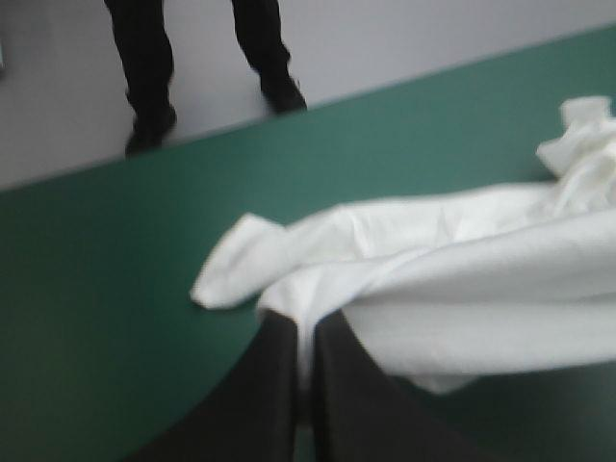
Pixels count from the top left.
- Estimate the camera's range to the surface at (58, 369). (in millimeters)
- 445 millimeters
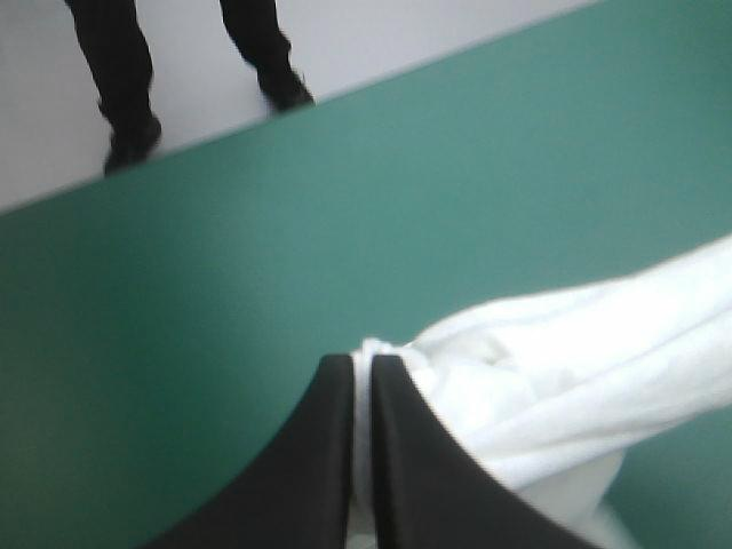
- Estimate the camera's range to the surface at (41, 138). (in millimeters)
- 1685 millimeters
